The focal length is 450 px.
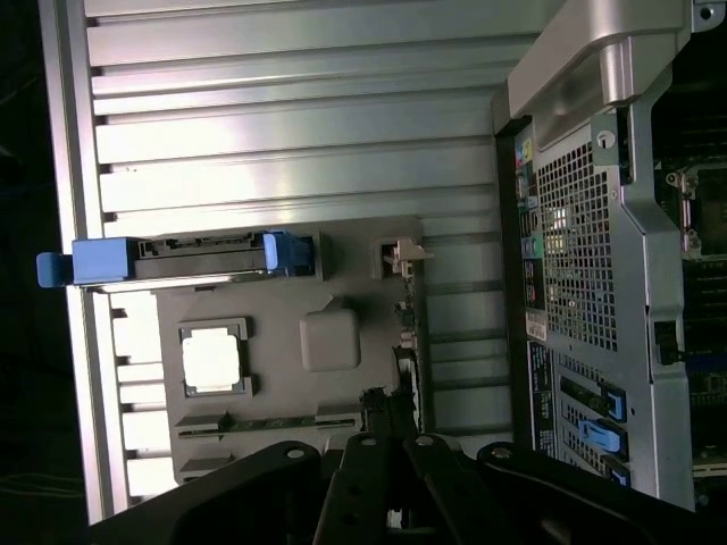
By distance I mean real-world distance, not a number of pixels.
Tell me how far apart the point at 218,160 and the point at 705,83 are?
382mm

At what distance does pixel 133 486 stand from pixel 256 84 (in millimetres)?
354

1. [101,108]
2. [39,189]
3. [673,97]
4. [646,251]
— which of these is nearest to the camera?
[646,251]

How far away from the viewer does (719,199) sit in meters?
0.344

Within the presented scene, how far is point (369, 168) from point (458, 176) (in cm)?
7.2

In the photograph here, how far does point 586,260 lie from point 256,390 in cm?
26.1

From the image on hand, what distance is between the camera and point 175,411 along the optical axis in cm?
36.5

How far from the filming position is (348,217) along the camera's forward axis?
0.367 meters

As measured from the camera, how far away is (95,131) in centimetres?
37.0

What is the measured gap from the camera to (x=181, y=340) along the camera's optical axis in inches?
13.84

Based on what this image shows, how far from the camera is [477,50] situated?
14.09 inches

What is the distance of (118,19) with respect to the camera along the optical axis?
367mm

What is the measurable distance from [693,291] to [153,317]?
0.434m

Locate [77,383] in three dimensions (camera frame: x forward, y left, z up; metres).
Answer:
(0.373, 0.240, -0.089)

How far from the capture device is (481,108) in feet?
1.181

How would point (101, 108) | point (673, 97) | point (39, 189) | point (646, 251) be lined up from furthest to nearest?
1. point (39, 189)
2. point (101, 108)
3. point (673, 97)
4. point (646, 251)

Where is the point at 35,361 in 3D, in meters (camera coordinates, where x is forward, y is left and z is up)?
(1.251, 0.924, -0.236)

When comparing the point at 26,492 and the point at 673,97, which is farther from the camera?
the point at 26,492

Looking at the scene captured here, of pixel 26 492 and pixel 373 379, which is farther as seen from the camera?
pixel 26 492

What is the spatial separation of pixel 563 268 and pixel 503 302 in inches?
3.53

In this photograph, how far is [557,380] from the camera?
34.9cm

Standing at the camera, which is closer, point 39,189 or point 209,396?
point 209,396

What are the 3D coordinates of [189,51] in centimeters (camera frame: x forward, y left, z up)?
(36.5, 14.3, 18.7)
